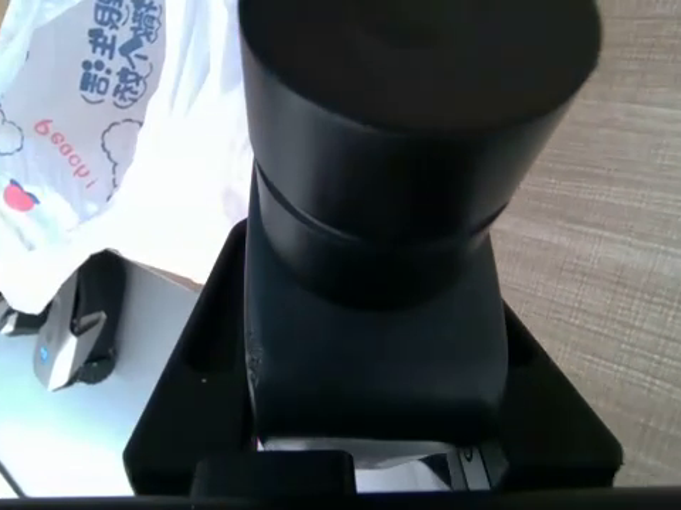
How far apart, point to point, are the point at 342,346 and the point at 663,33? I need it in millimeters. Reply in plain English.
The distance from the point at 342,346 to the point at 663,33 is 278 mm.

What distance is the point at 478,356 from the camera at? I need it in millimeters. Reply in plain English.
The depth at the point at 478,356 is 73 mm.

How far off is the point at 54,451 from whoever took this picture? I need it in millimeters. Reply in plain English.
From where the picture was taken, the point at 54,451 is about 1858 mm away.

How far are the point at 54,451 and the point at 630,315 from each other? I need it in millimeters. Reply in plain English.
The real-world distance between the point at 54,451 and the point at 630,315 is approximately 2248 mm.

